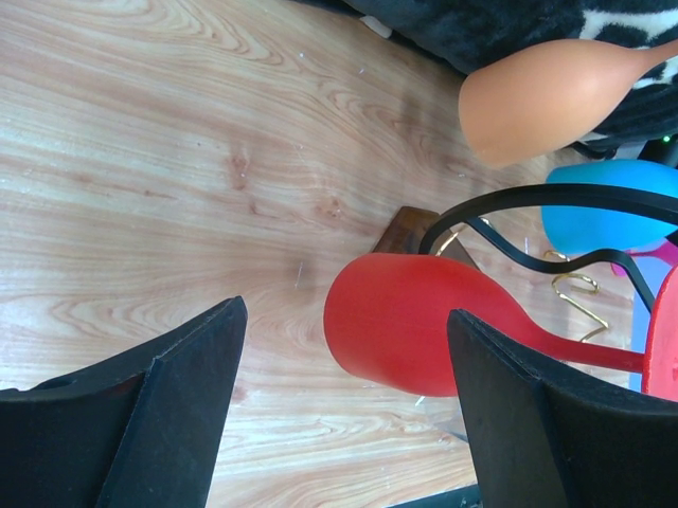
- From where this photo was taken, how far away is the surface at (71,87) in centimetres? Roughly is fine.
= 25
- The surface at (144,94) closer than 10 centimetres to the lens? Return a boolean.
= false
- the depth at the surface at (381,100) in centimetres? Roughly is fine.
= 40
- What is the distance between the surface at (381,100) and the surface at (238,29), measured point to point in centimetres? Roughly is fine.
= 15
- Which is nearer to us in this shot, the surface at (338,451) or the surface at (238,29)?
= surface at (238,29)
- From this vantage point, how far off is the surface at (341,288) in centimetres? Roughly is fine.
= 23
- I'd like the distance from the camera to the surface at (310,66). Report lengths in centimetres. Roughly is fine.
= 35
